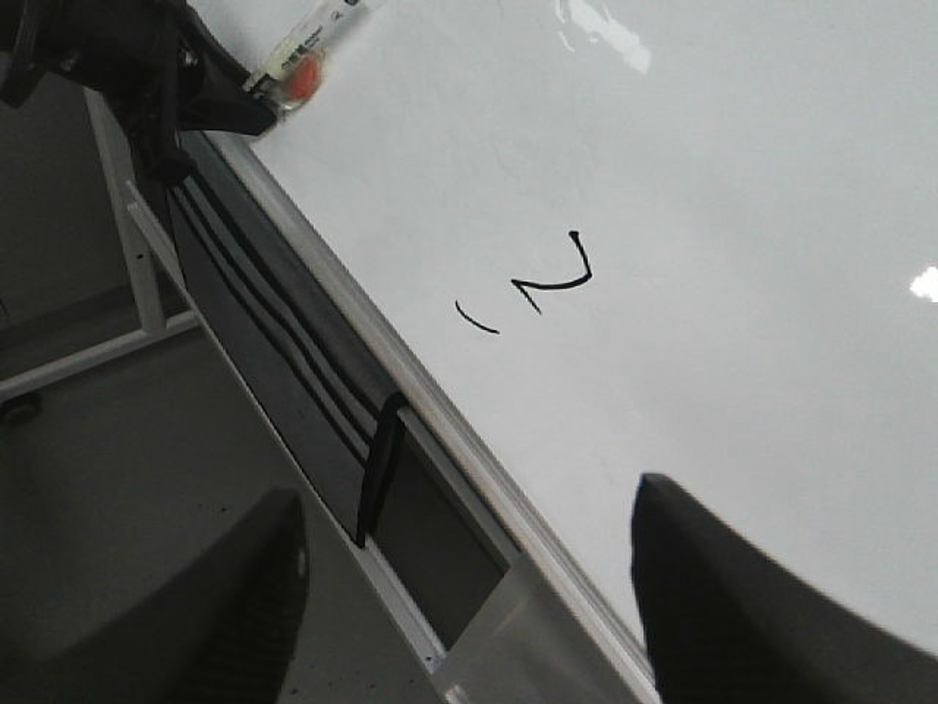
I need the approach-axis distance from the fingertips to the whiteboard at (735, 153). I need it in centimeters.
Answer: Roughly 20.9 cm.
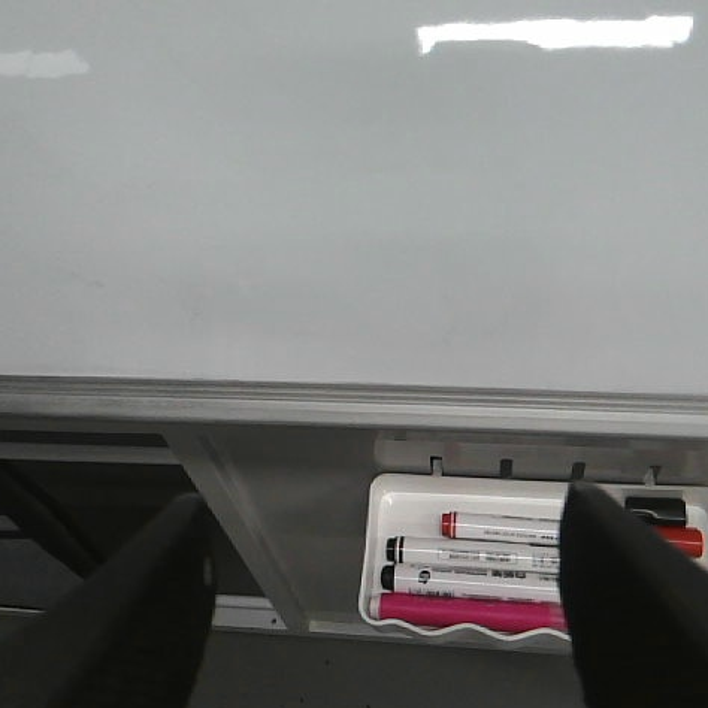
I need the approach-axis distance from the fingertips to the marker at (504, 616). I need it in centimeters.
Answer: Roughly 21.3 cm.
